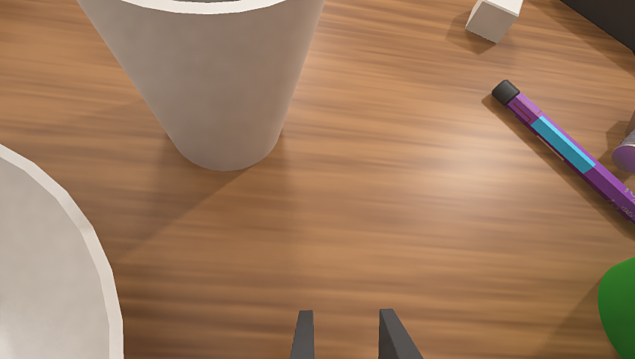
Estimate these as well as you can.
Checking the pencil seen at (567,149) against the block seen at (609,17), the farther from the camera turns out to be the block.
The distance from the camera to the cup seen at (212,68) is 8.5 cm.
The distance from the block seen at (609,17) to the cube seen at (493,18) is 8.7 cm.
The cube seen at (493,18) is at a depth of 19.7 cm.
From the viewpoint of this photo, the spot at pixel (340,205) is 15.2 cm away.
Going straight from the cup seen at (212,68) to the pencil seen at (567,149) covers 16.8 cm.
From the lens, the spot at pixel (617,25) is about 22.2 cm away.
